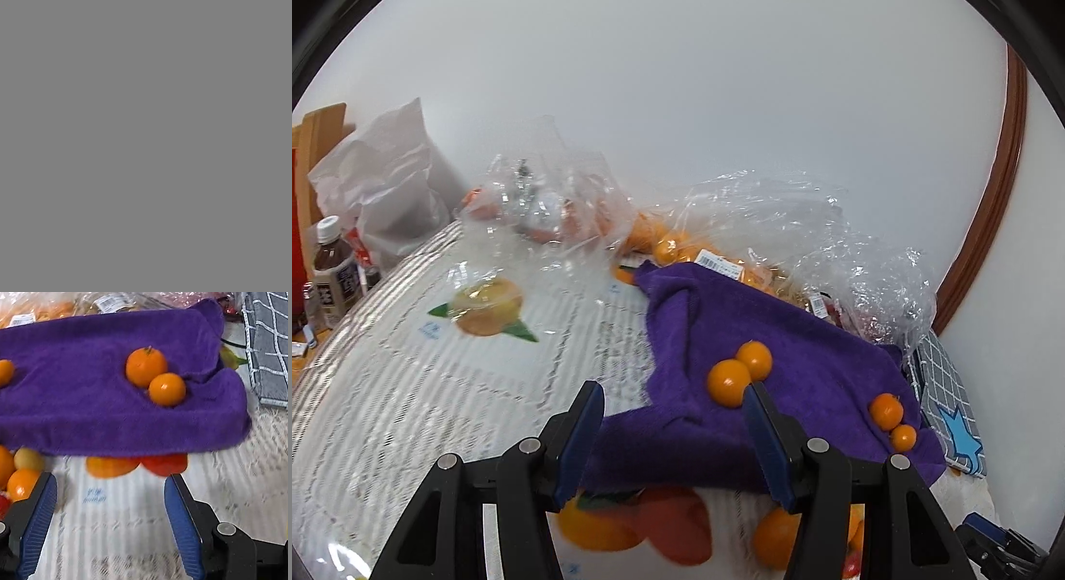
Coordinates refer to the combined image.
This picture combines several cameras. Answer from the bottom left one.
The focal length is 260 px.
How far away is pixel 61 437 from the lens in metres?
0.20

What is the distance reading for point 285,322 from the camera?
0.29 m

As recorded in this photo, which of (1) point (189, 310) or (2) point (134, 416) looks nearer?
(2) point (134, 416)

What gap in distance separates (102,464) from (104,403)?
6.9 centimetres

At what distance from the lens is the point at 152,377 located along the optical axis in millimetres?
241

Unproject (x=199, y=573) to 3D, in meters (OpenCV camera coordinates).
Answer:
(0.018, 0.043, 0.071)

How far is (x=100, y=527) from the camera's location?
0.17 metres

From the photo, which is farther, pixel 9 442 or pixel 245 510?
pixel 9 442

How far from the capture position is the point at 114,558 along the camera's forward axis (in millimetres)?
155

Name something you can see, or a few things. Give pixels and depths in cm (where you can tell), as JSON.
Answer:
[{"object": "lace tablecloth", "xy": [251, 497]}, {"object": "purple towel", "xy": [88, 384], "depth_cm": 27.0}]

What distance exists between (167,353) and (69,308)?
0.20 m

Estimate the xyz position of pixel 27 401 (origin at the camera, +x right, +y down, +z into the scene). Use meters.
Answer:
(-0.128, -0.037, 0.259)

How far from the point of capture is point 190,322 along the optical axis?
1.024ft

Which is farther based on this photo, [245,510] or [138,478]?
[138,478]

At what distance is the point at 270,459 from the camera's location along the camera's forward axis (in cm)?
19.7

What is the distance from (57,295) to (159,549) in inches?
16.51

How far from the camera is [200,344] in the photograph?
0.954ft

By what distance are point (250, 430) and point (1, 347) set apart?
1.181ft
